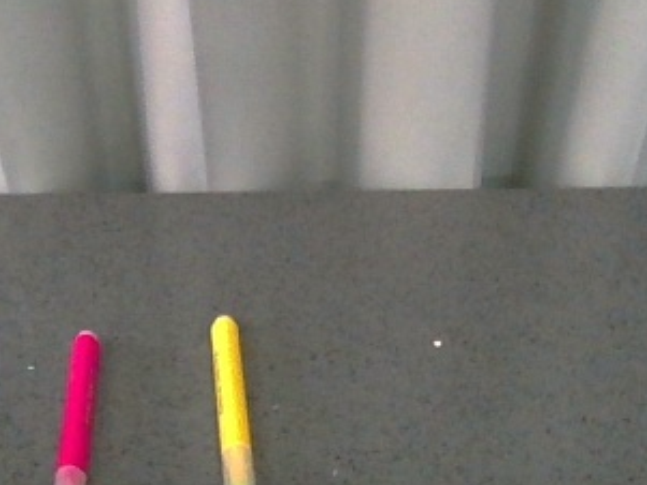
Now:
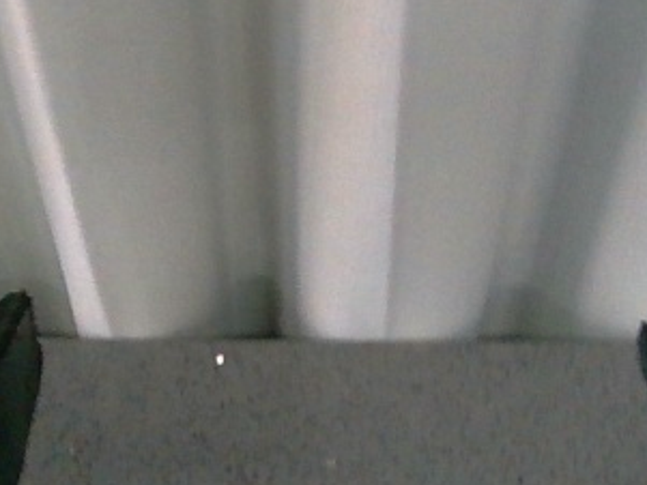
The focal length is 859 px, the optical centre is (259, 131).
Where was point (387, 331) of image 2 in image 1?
[210, 185]
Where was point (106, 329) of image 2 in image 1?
[5, 186]
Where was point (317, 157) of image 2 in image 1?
[149, 36]
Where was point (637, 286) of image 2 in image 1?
[393, 159]
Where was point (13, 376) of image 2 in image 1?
on the gripper
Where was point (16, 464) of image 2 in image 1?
on the gripper
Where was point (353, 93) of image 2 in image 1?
out of view
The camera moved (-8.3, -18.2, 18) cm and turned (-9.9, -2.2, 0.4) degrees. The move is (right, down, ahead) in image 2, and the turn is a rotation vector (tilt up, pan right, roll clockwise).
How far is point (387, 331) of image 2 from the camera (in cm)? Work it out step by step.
In image 1: (210, 185)
Lens distortion: small
Without the rotation = (210, 185) rotated by (9.9, 2.2, -0.4) degrees = (243, 36)
Parallax in y = 36 - 331 = -295 px
Pixels from centre = 36 - 131 = -95 px
Depth = (focal length * move down - pixels from centre * move ahead) / parallax = (859 * (-18.2) - (-95) * 18) / (-295) = (-15633.8 - (-1710)) / (-295) = -13923.8 / (-295) = 47.2 cm
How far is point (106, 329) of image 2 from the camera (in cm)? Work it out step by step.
In image 1: (5, 186)
Lens distortion: small
Without the rotation = (5, 186) rotated by (9.9, 2.2, -0.4) degrees = (40, 39)
Parallax in y = 39 - 329 = -290 px
Pixels from centre = 39 - 131 = -92 px
Depth = (focal length * move down - pixels from centre * move ahead) / parallax = (859 * (-18.2) - (-92) * 18) / (-290) = (-15633.8 - (-1656)) / (-290) = -13977.8 / (-290) = 48.2 cm
